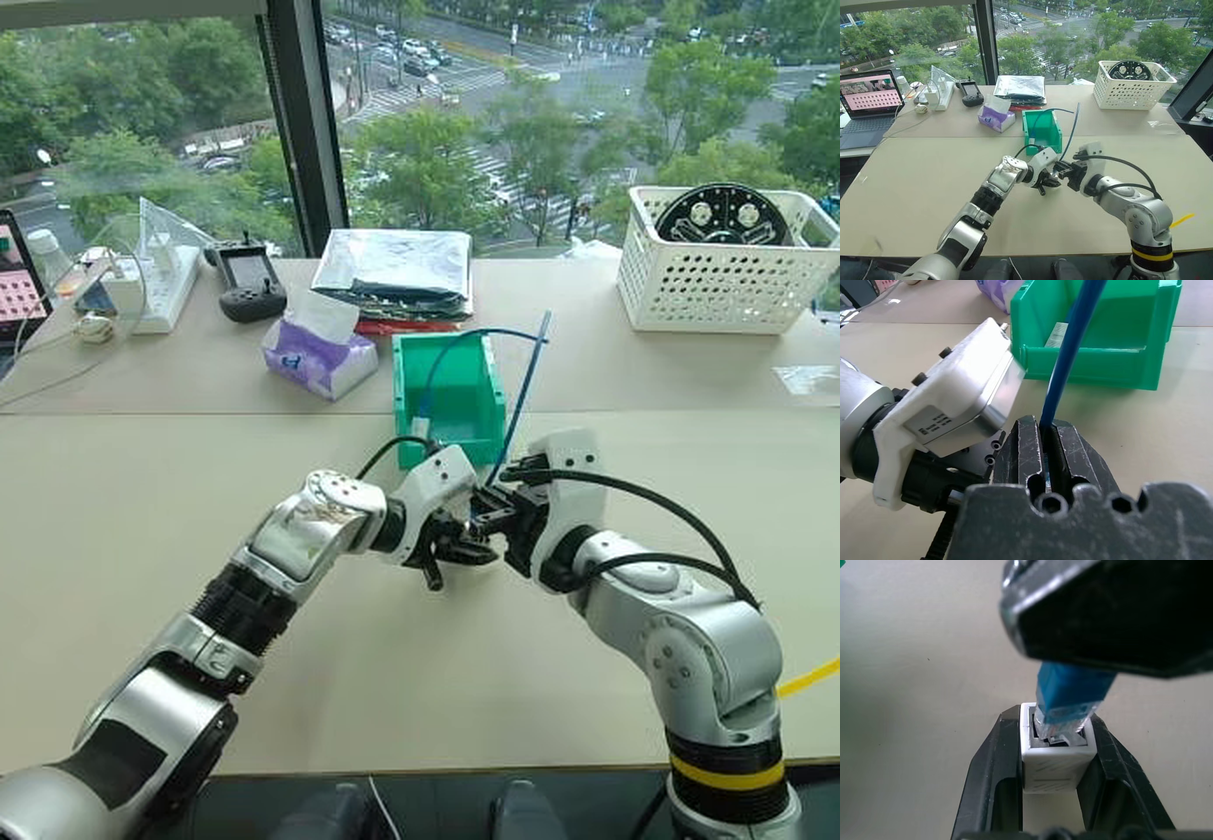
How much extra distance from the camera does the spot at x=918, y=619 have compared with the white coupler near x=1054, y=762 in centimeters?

Approximately 6.3 centimetres.

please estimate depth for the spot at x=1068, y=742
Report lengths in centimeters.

That's 6.6 centimetres.

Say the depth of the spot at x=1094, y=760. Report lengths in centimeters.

The spot at x=1094, y=760 sits about 6.6 centimetres away.

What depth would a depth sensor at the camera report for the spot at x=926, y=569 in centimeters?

Somewhere near 14.7 centimetres.

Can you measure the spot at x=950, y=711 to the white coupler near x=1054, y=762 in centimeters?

roughly 5.9 centimetres

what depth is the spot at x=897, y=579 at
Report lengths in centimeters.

That's 14.0 centimetres.

